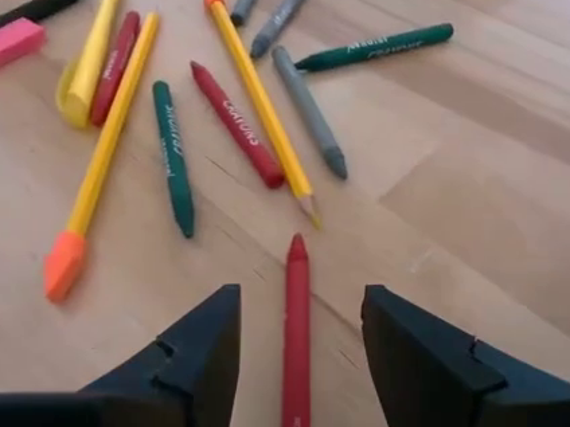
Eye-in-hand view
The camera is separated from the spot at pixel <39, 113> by 0.199 metres.
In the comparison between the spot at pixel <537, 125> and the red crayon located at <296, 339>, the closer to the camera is the red crayon located at <296, 339>.
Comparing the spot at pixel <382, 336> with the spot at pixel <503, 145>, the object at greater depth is the spot at pixel <503, 145>.
